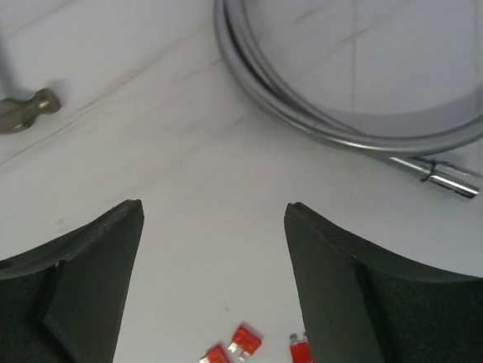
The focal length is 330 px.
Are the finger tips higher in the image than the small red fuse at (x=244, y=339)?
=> Yes.
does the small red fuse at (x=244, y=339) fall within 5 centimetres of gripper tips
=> No.
